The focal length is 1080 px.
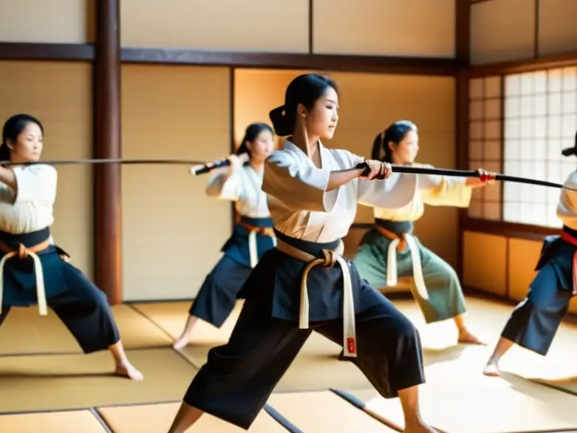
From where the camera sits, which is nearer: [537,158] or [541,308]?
[541,308]

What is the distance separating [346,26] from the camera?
760cm

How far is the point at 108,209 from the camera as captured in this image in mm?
7139

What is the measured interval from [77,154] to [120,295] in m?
0.97

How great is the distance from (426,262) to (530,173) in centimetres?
207

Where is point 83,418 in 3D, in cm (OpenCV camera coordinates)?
(-76, 74, 399)

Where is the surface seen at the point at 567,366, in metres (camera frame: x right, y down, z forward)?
(1.30, 0.70, 5.02)

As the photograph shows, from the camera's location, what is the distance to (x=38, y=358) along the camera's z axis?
5.29 m

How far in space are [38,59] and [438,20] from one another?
2.86 m

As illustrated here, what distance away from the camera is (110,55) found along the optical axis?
23.1 feet

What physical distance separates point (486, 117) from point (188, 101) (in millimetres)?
2149

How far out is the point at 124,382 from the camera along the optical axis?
15.3 feet

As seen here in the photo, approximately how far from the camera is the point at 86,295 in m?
4.69

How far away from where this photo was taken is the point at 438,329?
606 cm

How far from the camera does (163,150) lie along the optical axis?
7.28m

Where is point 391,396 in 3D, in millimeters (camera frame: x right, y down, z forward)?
(345, 599, 3595)

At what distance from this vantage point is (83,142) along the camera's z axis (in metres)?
7.17

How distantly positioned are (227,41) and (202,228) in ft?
4.22

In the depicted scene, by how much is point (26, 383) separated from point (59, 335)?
4.24 ft

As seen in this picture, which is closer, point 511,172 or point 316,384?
point 316,384

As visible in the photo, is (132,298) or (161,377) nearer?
(161,377)
